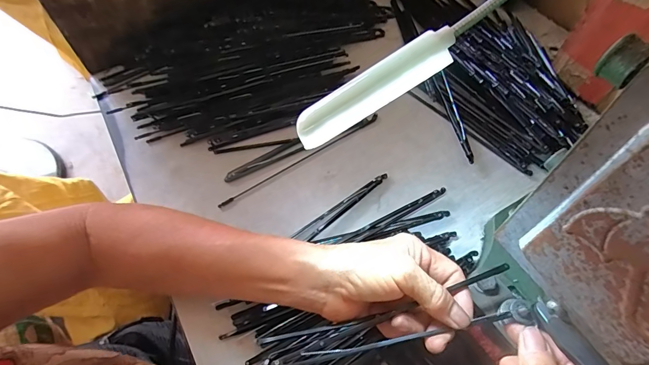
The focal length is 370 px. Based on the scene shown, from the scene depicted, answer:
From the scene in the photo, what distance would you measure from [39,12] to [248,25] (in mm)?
954

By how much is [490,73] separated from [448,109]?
2.73 inches

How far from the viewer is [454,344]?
298mm

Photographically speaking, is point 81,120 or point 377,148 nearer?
point 377,148

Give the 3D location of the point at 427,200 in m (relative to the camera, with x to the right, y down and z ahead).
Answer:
(0.103, 0.018, 0.371)

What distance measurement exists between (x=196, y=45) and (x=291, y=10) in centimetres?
13.4

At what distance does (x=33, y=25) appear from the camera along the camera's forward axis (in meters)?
1.068

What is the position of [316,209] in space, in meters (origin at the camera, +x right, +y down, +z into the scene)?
(-0.008, 0.027, 0.371)

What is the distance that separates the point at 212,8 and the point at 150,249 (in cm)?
32.8

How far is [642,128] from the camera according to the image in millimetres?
110

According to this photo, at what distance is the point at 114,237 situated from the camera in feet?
0.909

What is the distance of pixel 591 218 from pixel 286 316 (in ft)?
0.799

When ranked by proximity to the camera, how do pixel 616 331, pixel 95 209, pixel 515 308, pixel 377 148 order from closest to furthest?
1. pixel 616 331
2. pixel 515 308
3. pixel 95 209
4. pixel 377 148

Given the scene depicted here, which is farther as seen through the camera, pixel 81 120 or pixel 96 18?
pixel 81 120

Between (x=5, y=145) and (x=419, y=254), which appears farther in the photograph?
(x=5, y=145)

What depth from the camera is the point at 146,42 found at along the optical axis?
47.2cm

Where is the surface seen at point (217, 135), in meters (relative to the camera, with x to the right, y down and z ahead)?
(-0.119, -0.052, 0.416)

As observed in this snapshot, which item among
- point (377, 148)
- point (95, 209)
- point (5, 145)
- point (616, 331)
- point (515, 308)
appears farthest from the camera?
point (5, 145)

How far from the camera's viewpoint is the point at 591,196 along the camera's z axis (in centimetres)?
13.1

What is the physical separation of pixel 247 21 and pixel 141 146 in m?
0.202

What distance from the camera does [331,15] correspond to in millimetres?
499

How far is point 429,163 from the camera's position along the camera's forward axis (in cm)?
40.5

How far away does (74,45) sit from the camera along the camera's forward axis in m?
0.471
